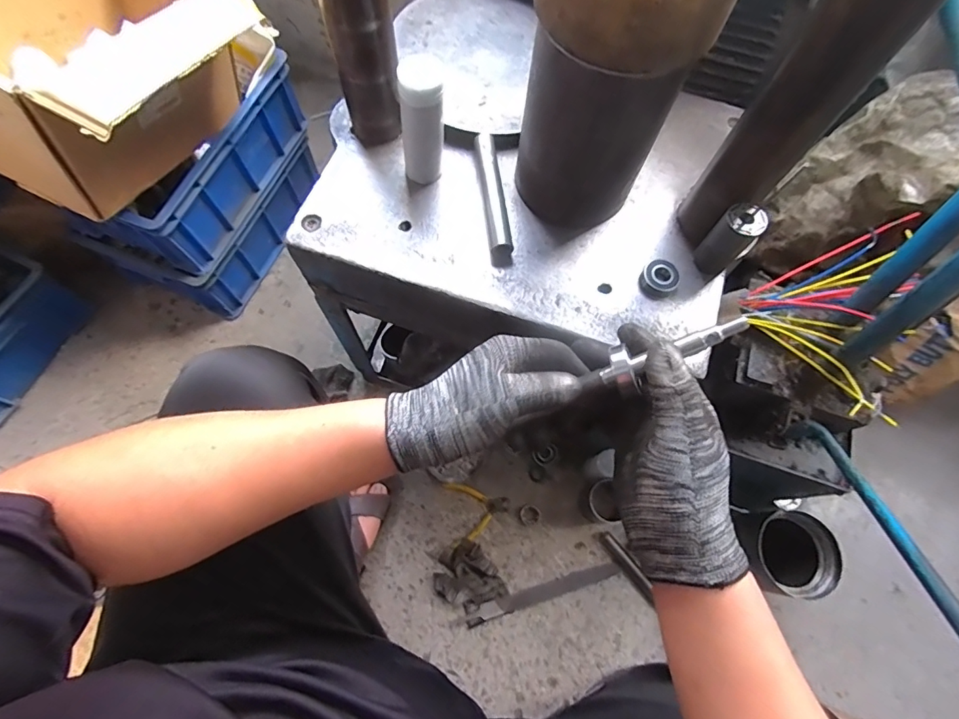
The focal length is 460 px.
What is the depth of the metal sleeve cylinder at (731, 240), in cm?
47.3
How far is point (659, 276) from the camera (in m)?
0.48
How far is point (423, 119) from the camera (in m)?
0.46
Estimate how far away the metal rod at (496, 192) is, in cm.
51.5
